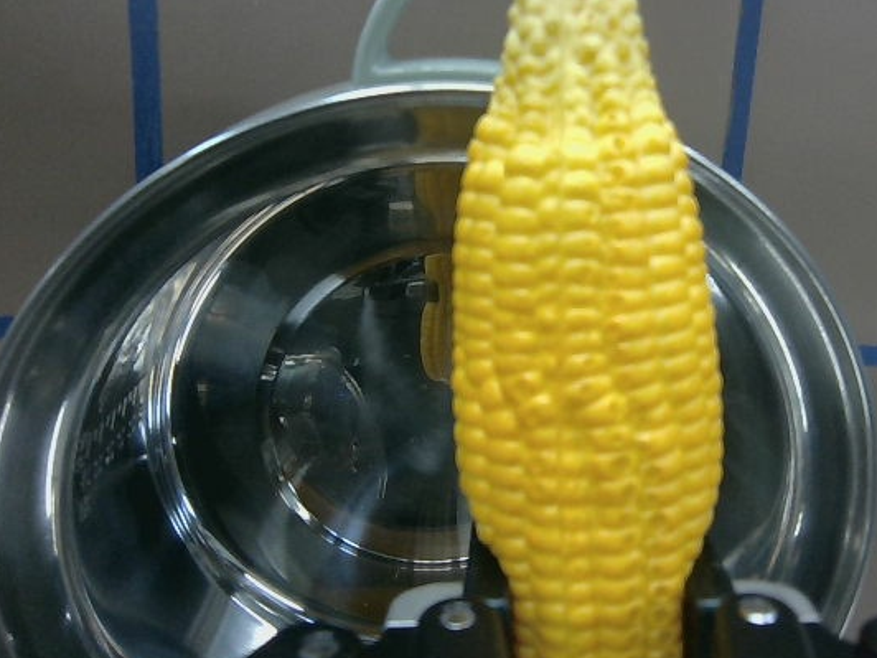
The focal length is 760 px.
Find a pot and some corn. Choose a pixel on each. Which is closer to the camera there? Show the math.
Pot: at (241, 424), depth ~ 28.2 cm
Corn: at (586, 342), depth ~ 12.1 cm
Compare the depths: 12.1 < 28.2
Closer: corn
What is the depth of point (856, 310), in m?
0.362
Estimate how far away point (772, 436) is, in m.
0.234
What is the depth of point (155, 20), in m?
0.288
